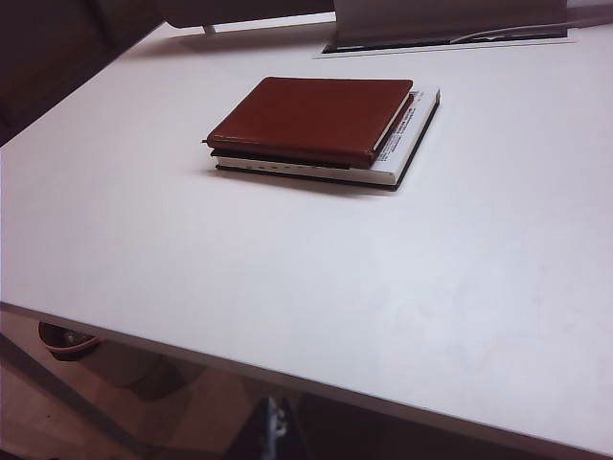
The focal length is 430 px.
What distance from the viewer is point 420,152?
1.619ft

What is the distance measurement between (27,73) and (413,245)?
9.703ft

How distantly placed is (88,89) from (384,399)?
33.86 inches

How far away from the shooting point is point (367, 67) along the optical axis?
2.210ft

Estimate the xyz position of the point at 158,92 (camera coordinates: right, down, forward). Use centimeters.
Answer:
(-27.8, -24.6, 79.0)

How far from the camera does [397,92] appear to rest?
508mm

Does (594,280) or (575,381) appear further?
(594,280)

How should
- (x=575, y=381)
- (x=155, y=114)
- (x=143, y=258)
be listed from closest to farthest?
(x=575, y=381), (x=143, y=258), (x=155, y=114)

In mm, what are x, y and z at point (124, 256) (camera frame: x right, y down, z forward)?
(-207, 30, 481)

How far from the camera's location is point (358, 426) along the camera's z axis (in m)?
1.02

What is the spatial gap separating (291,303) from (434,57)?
45.9 cm

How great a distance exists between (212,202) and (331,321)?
23.2 centimetres

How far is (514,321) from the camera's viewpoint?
12.76 inches

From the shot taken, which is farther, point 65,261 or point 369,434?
point 369,434

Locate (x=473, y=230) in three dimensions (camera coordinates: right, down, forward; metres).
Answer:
(0.146, 0.002, 0.395)

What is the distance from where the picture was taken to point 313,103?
1.761 feet

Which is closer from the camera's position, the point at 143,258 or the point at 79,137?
the point at 143,258

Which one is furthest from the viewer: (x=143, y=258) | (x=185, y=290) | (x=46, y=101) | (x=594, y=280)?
(x=46, y=101)

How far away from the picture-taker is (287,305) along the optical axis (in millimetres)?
382

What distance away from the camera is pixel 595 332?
305 millimetres

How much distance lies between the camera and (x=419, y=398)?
11.82 inches

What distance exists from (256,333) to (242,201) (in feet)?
0.60

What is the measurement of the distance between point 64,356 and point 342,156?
3.141 ft
